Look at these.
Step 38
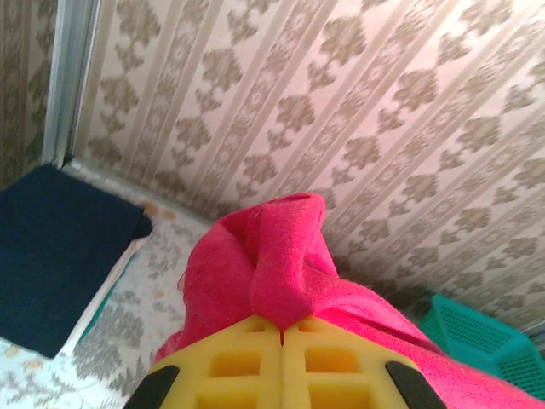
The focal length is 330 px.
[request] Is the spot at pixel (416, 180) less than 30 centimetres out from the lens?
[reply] No
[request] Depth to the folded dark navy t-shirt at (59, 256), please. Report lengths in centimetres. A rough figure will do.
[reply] Around 41 centimetres
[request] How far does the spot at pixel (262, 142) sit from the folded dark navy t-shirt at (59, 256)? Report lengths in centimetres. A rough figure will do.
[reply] Around 37 centimetres
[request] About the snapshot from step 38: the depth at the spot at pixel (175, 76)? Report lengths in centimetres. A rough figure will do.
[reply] Around 55 centimetres
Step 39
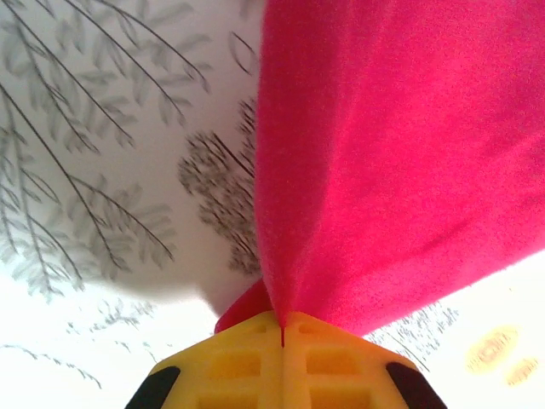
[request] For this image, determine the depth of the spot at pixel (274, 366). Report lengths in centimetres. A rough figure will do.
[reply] Around 6 centimetres
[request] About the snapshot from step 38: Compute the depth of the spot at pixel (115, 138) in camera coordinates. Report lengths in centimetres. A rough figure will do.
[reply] Around 64 centimetres
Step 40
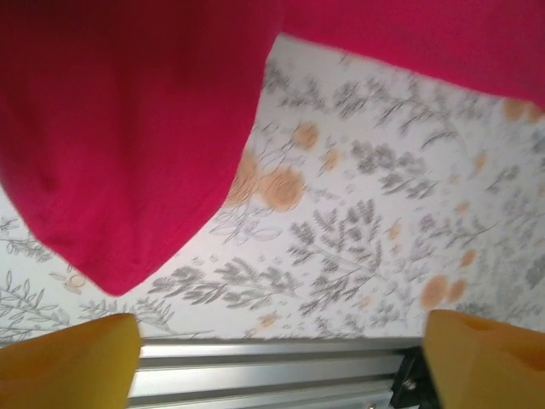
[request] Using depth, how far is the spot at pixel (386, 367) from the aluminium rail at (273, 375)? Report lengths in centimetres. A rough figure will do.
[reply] Around 14 centimetres
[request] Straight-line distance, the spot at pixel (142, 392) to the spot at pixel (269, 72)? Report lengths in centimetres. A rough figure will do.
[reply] Around 22 centimetres
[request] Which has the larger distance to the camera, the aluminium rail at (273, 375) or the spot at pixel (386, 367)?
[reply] The spot at pixel (386, 367)
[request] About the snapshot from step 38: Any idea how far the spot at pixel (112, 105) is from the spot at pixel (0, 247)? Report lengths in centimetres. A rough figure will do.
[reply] Around 31 centimetres
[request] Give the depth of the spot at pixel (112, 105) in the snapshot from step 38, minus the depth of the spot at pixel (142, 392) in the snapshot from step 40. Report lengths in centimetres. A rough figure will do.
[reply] 38 centimetres
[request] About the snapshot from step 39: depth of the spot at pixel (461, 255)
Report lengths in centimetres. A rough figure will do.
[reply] Around 12 centimetres
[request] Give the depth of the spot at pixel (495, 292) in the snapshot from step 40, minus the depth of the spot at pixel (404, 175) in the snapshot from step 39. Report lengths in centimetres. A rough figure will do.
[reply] 30 centimetres
